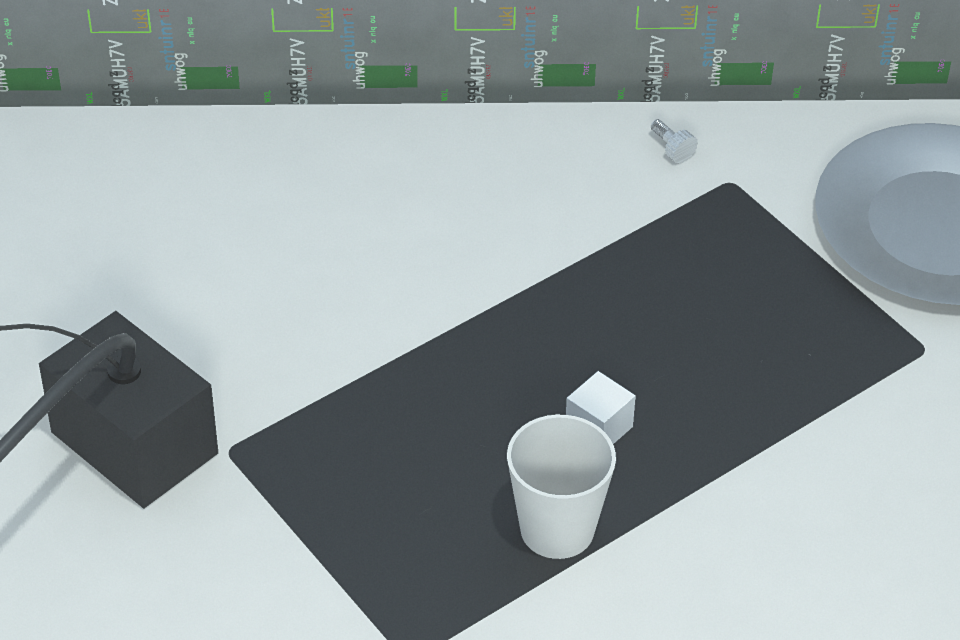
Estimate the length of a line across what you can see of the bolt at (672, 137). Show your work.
Real size ≈ 4.7 cm
Endpoints: (655, 120), (690, 155)
Size in pixels = √((690 - 655)² + (155 - 120)²) = 49 px
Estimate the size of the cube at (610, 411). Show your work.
Real size ≈ 5.5 cm
Endpoints: (577, 389), (632, 425)
Size in pixels = √((632 - 577)² + (425 - 389)²) = 66 px
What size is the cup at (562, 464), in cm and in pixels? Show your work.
Real size ≈ 10.8 cm
Endpoints: (553, 415), (579, 552)
Size in pixels = √((579 - 553)² + (552 - 415)²) = 139 px
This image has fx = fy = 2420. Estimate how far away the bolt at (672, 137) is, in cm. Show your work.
Depth = focal length × real size / size in pixels = 2420 × 4.7 / 49 = 232.1 cm
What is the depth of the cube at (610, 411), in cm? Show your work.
Depth = focal length × real size / size in pixels = 2420 × 5.5 / 66 = 201.7 cm
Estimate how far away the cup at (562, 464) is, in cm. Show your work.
Depth = focal length × real size / size in pixels = 2420 × 10.8 / 139 = 188.0 cm
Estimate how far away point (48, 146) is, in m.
2.174
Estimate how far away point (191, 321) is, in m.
2.030
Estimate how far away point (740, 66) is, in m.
2.315
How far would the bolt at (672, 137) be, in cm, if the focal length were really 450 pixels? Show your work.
Depth = focal length × real size / size in pixels = 450 × 4.7 / 49 = 43.2 cm
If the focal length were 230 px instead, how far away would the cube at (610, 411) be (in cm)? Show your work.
Depth = focal length × real size / size in pixels = 230 × 5.5 / 66 = 19.2 cm
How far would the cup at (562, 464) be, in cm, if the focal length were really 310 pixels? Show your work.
Depth = focal length × real size / size in pixels = 310 × 10.8 / 139 = 24.1 cm
